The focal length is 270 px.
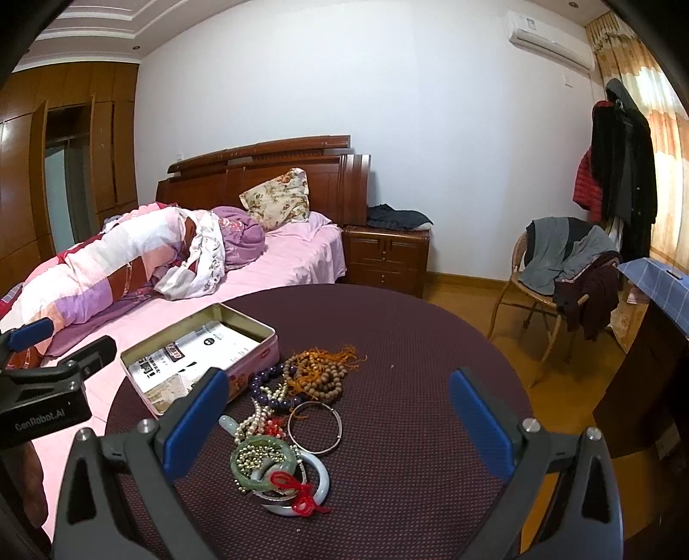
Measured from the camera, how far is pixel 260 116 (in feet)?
5.59

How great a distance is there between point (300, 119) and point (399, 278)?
1387mm

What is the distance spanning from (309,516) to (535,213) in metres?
2.21

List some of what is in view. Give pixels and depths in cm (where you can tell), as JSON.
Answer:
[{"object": "brown bead strings", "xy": [320, 370]}, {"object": "pale bangle", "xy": [322, 487]}, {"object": "green bangle", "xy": [263, 463]}, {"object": "purple beads", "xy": [276, 388], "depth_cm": 31.9}, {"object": "thin metal bangle", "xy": [315, 425]}, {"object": "pearl strand", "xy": [258, 420]}]

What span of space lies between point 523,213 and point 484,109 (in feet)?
2.70

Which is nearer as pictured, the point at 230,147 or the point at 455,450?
the point at 455,450

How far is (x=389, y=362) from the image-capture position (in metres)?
0.36

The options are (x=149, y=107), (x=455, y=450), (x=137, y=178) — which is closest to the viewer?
(x=455, y=450)

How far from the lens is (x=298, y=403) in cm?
28.7

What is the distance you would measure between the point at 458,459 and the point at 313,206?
5.539 ft

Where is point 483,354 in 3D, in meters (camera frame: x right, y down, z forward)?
(0.228, 0.093, 0.354)

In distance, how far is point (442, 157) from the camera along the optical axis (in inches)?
61.81

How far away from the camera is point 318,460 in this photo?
215 millimetres

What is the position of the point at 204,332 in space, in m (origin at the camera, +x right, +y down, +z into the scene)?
(-0.222, 0.065, 0.406)

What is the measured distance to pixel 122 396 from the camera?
264 mm

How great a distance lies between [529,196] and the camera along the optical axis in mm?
1481

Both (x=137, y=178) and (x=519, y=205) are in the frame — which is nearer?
(x=519, y=205)

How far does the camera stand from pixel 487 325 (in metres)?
1.44
